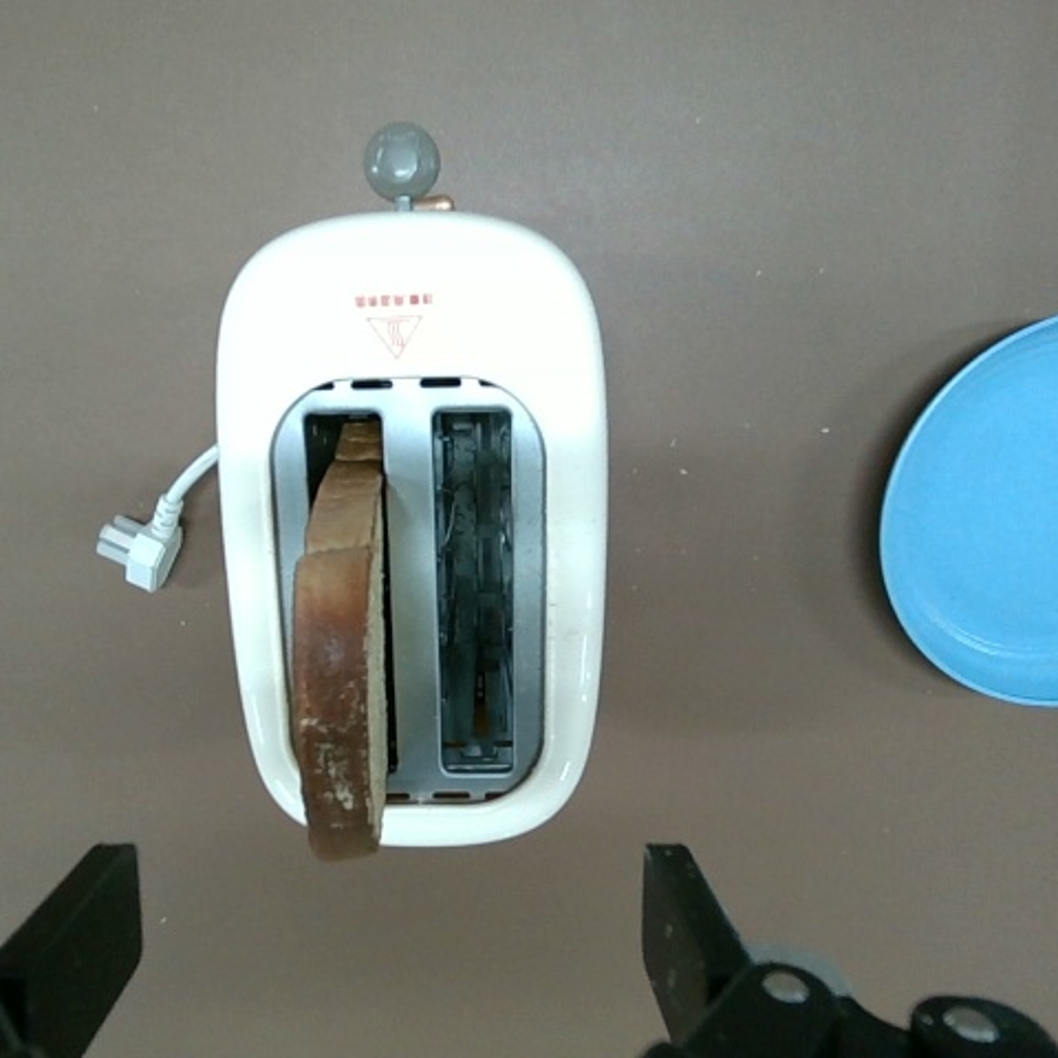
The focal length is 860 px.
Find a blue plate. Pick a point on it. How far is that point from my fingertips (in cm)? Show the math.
Where the fingertips would meet: pixel (394, 861), depth ~ 16.4 cm
Blue plate: pixel (1017, 494), depth ~ 42.5 cm
Forward = object depth - fingertip depth = 42.5 - 16.4 = 26.1 cm
Right of the fingertips ~ 29.6 cm
Down from the fingertips ~ -8.4 cm
Straight-line distance = sqrt(forward**2 + right**2 + down**2) = sqrt(26.1**2 + 29.6**2 + (-8.4)**2) = 40.3 cm
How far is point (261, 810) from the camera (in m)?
0.496
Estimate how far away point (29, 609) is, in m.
0.470
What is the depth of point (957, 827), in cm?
47.9
